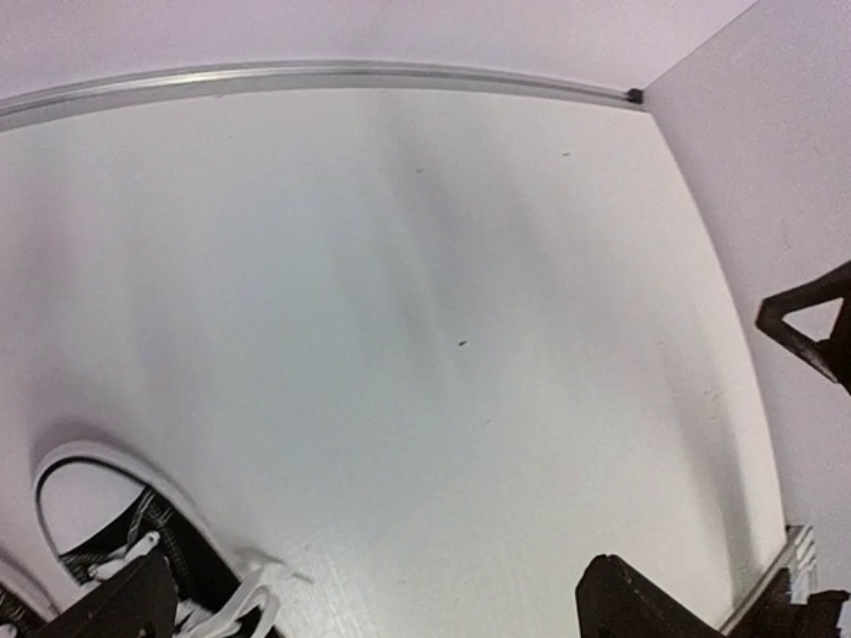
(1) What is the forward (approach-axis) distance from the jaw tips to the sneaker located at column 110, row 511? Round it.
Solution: 13 cm
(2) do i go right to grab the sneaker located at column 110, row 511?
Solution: no
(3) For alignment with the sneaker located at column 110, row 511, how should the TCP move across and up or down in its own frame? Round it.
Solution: left 17 cm and down 13 cm
